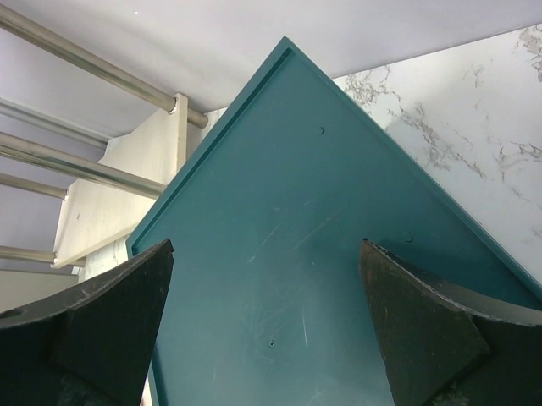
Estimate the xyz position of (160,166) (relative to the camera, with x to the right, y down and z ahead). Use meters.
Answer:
(-0.170, -0.059, 0.517)

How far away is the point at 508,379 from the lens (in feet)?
0.195

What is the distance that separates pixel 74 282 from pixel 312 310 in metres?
0.804

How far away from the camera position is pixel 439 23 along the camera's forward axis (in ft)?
0.973

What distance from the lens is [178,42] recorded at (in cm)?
40.8

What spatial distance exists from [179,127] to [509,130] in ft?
1.380

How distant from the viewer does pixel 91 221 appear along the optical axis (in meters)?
0.658

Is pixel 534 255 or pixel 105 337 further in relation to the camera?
pixel 534 255

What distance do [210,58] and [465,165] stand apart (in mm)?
325

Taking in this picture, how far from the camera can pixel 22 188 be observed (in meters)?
0.755

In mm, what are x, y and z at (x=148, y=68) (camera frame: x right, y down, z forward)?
(-177, -199, 481)

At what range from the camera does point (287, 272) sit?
183 millimetres

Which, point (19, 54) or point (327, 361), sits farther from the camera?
point (19, 54)

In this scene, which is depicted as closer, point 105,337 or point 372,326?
point 105,337

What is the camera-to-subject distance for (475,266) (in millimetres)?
124

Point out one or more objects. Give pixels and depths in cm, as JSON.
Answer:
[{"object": "two-level white shelf", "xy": [119, 178], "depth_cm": 42.0}, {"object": "teal box", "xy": [288, 255], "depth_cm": 18.6}]

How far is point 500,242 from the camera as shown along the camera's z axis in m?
0.254

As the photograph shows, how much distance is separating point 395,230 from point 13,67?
69.1 cm
